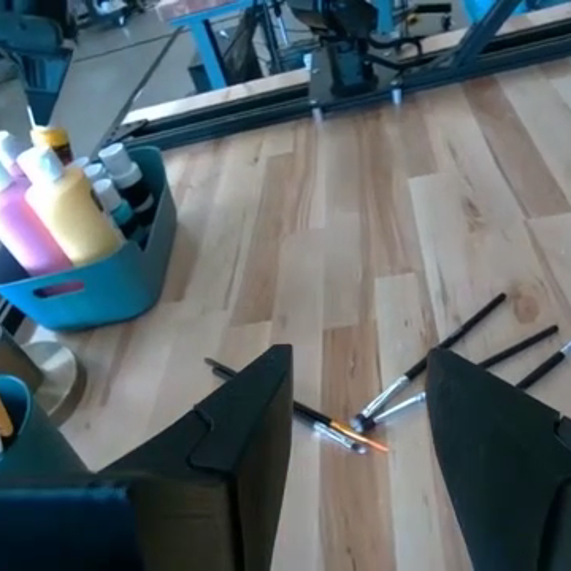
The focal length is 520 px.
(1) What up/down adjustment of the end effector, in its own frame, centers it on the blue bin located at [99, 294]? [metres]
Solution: 0.101 metres down
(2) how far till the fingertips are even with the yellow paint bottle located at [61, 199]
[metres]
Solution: about 0.307 metres
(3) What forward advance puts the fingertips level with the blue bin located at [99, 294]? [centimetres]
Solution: about 32.3 centimetres
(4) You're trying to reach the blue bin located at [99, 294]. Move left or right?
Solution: left
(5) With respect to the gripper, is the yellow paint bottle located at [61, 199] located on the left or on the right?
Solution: left
